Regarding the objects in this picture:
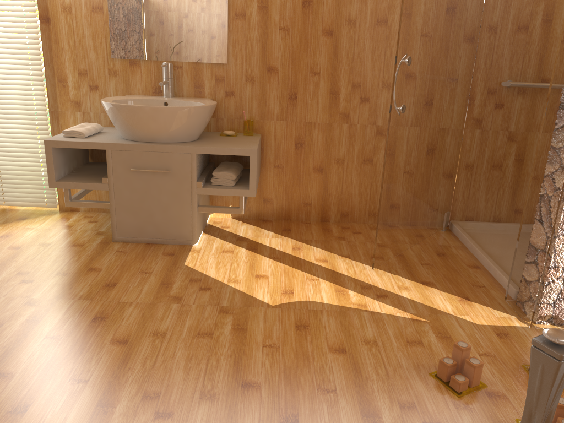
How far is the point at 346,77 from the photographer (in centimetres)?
297

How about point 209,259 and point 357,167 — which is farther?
point 357,167

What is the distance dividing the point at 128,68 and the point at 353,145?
1.46m

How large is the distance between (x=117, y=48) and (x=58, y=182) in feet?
2.90

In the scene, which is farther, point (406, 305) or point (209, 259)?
point (209, 259)

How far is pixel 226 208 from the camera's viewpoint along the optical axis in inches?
108

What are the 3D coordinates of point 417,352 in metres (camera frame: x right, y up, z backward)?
(0.52, -0.54, -1.88)

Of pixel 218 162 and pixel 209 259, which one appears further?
pixel 218 162

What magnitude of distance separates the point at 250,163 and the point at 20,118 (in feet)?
5.12

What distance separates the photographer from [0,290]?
2196 millimetres

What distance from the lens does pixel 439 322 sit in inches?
82.6

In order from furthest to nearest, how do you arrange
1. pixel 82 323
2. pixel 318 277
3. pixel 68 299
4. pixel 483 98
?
pixel 483 98 > pixel 318 277 > pixel 68 299 > pixel 82 323

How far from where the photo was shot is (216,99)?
3015mm

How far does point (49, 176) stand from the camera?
266 cm

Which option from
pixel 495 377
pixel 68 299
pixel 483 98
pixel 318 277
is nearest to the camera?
pixel 495 377

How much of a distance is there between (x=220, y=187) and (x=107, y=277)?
756 mm

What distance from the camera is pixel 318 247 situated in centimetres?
284

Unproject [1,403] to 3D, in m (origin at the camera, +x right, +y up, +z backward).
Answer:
(-0.87, -0.60, -1.52)

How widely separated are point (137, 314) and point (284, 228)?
126 centimetres

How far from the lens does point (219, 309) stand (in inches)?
83.4

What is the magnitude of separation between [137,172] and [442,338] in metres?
1.74

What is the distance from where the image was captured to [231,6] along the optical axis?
2846mm

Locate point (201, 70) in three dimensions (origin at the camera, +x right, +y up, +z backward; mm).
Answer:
(-486, 856, -2960)
